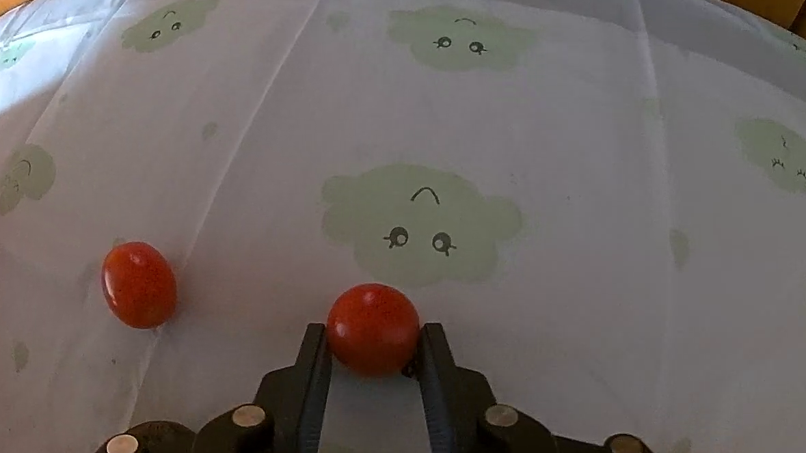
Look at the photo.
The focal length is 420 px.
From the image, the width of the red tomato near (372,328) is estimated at 2.4 centimetres.
